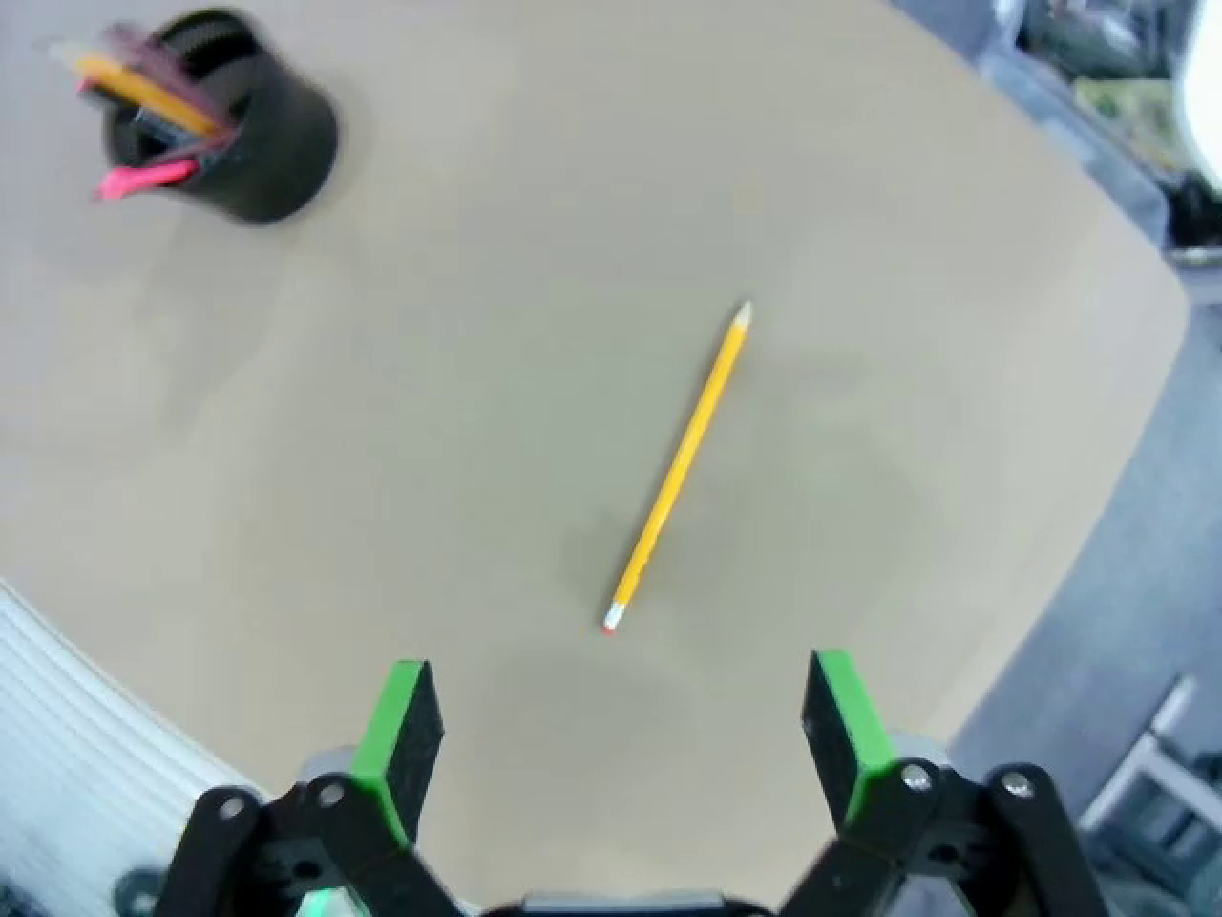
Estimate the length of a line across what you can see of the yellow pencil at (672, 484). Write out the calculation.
Physical size ≈ 17.9 cm
Edge pixels: (609, 631), (749, 305)
Apparent size = √((749 − 609)² + (631 − 305)²) = 355 px
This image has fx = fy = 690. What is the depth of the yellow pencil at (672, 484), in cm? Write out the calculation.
Depth = focal length × physical size / apparent size = 690 × 17.9 / 355 = 34.8 cm
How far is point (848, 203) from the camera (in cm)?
32.6
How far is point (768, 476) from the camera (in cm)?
34.8
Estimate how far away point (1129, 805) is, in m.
1.543
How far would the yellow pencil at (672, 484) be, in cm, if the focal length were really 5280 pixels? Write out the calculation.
Depth = focal length × physical size / apparent size = 5280 × 17.9 / 355 = 266.2 cm
